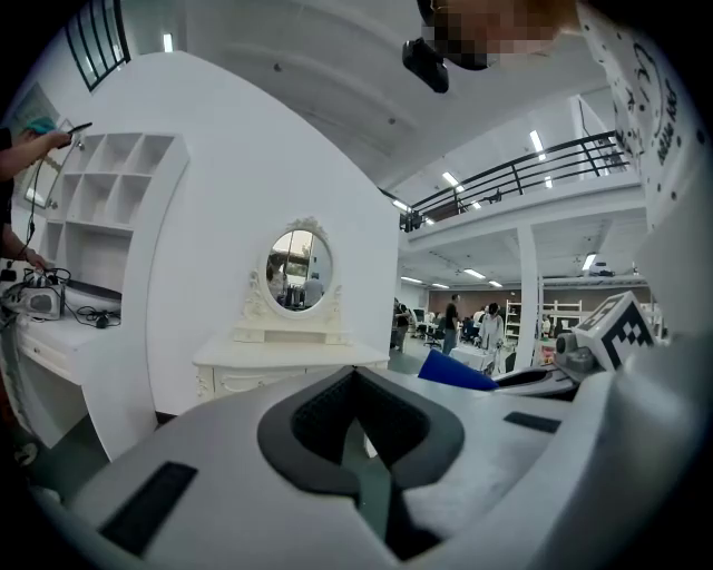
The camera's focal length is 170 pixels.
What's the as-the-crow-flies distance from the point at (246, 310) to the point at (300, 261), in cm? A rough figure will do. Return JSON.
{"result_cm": 48}
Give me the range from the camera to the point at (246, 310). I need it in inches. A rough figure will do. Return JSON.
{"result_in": 37}
